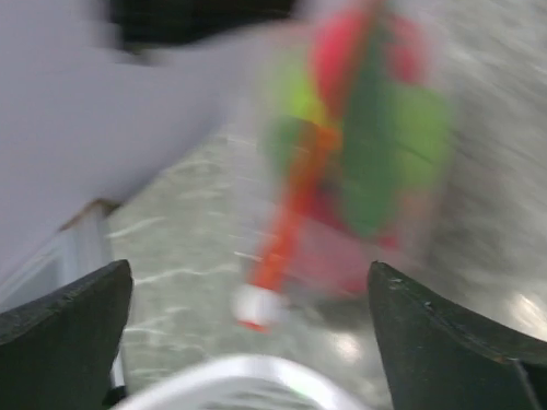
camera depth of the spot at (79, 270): 591 mm
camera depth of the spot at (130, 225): 573 mm
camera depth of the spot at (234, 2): 184 mm
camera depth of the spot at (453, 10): 427 mm
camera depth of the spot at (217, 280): 458 mm
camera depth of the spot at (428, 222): 361 mm
